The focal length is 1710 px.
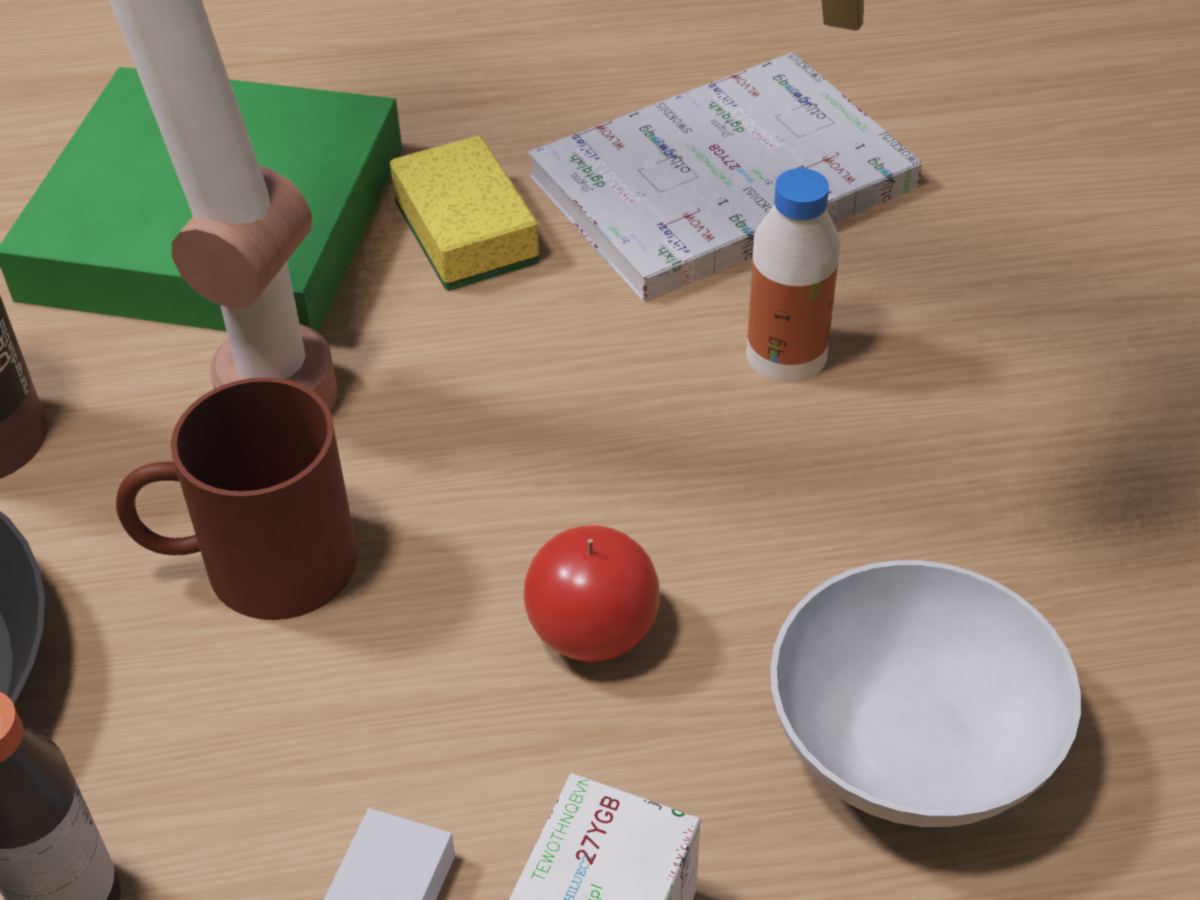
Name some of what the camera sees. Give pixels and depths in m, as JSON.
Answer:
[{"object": "bowl", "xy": [924, 692], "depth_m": 0.880}, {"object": "sponge", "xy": [465, 212], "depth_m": 1.093}]

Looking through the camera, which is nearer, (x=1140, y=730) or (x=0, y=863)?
(x=0, y=863)

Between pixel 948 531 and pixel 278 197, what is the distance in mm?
413

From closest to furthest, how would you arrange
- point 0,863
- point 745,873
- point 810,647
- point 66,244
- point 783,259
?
1. point 0,863
2. point 745,873
3. point 810,647
4. point 783,259
5. point 66,244

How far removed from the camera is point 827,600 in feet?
2.86

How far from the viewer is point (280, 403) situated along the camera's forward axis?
2.989 feet

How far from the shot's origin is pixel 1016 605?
859 millimetres

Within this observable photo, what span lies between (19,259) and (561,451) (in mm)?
364

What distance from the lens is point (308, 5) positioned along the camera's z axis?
4.325 ft

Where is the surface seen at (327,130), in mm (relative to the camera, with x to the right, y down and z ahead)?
(-182, -213, 1140)

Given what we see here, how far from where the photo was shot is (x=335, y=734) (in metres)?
0.87

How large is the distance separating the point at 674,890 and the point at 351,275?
1.674ft

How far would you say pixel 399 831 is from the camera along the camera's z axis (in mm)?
810

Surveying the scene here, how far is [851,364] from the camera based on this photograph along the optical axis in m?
1.05

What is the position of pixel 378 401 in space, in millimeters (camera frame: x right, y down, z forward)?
(-134, -29, 1031)

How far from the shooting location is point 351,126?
3.748 ft

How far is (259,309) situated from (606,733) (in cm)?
30.5

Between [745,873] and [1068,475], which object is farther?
[1068,475]
